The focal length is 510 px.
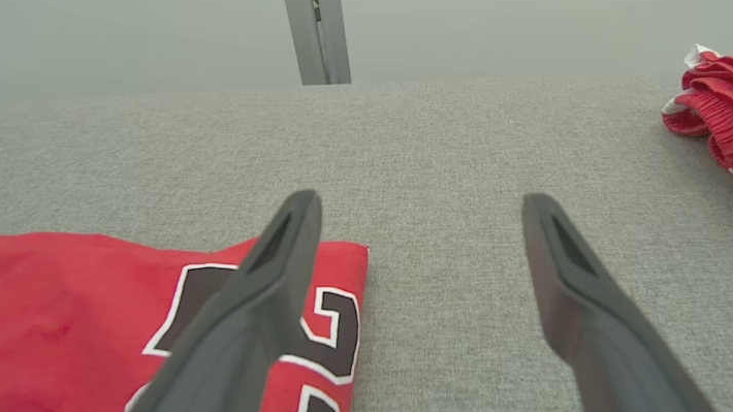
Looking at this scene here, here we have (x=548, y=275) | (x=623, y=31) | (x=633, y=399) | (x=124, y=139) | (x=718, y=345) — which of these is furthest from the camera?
(x=623, y=31)

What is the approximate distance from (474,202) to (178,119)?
10.21 inches

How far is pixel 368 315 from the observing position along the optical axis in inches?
9.25

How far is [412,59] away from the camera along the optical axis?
737mm

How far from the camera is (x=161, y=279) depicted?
8.44 inches

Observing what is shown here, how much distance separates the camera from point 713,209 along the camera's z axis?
26.3 cm

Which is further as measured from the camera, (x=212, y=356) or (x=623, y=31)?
(x=623, y=31)

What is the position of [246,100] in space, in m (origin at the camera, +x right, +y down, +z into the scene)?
(-0.104, -0.091, 0.449)

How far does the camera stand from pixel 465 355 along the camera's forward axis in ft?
0.703

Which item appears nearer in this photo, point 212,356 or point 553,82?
point 212,356

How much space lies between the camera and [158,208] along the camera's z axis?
0.316 metres

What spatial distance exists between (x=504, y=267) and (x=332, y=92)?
25.4cm

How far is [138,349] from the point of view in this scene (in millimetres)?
186

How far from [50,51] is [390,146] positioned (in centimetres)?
68.6

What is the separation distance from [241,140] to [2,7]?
623mm

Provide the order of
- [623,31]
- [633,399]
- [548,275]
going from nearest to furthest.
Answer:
[633,399]
[548,275]
[623,31]

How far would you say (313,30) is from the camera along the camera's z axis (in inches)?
28.70

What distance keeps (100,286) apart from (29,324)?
27mm

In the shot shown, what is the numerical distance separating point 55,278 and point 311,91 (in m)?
0.278

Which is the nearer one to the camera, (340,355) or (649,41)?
(340,355)

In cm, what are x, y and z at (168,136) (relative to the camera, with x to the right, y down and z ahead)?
(-14.7, -5.2, 39.0)

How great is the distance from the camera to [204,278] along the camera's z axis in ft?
0.690

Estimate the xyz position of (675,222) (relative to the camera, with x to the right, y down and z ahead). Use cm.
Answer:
(16.2, 0.9, 25.8)
